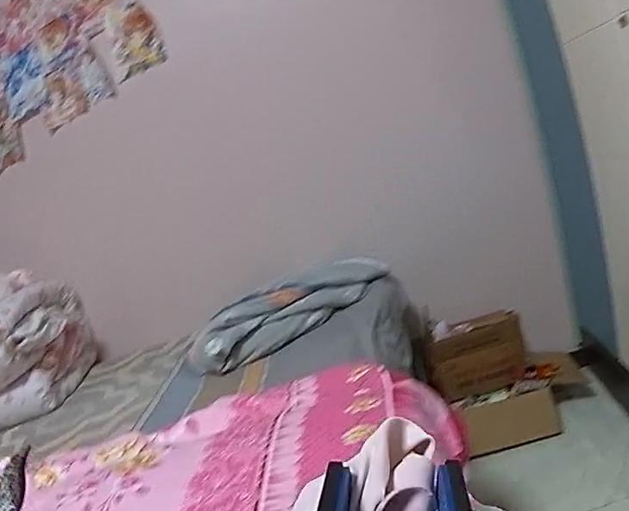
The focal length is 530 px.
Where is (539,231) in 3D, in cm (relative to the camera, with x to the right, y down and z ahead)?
(78.3, -10.1, 174.7)

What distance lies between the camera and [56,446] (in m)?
1.24

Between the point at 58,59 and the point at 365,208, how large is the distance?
1364 millimetres

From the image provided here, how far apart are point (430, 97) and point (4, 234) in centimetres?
178.3

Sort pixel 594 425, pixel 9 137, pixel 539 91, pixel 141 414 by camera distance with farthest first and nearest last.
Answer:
pixel 9 137 → pixel 539 91 → pixel 594 425 → pixel 141 414

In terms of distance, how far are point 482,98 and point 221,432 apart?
1378mm

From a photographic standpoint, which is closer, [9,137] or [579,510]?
[579,510]

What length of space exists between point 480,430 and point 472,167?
0.88 meters

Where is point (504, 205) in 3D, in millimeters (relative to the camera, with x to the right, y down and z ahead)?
(648, -185, 1751)

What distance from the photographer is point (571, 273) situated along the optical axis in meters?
1.73

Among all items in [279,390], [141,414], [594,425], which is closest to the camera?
[279,390]

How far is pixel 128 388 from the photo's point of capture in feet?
5.08

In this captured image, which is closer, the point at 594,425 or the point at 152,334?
the point at 594,425

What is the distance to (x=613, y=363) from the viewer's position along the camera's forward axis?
57.02 inches

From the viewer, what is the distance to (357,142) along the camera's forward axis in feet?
5.84

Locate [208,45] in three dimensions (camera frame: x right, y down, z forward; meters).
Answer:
(-0.394, -0.756, 1.773)

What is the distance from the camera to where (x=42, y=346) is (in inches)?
64.55

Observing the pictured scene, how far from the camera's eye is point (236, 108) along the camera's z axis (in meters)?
1.81

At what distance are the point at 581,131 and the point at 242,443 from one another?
1180 millimetres

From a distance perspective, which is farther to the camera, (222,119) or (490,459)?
(222,119)

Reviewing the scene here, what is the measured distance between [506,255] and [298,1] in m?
1.16

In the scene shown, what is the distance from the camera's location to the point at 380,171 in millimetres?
1789

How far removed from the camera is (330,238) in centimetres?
185.5
